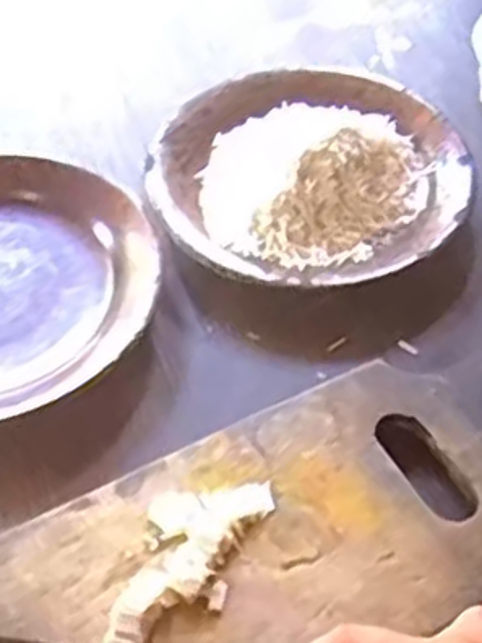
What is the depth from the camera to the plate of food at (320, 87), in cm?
59.6
